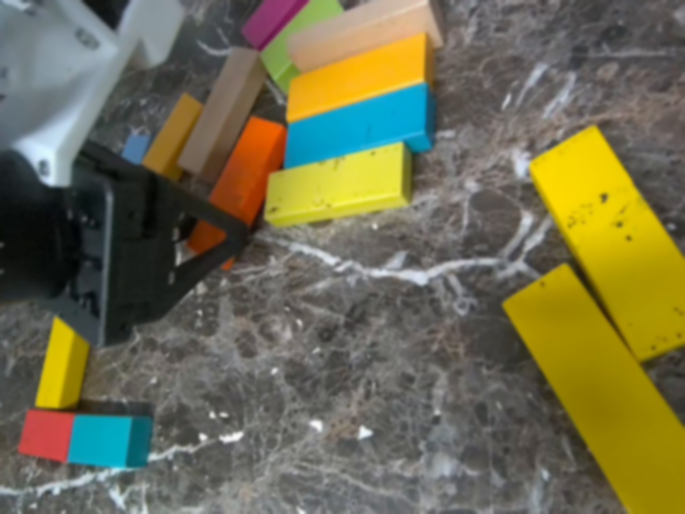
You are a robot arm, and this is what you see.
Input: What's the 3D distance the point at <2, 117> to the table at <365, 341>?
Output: 18.3 cm
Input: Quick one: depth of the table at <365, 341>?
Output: 21.4 cm
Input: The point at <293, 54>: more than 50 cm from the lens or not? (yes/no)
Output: No
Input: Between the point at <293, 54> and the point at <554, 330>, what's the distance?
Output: 21.0 cm
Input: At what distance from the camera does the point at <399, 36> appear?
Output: 24.2 cm
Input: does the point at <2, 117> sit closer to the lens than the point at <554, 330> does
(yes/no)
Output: No
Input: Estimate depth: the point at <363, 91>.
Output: 24.8 cm
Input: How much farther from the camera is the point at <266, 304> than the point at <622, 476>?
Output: 12.2 cm
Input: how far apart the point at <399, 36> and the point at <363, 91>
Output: 3.3 cm
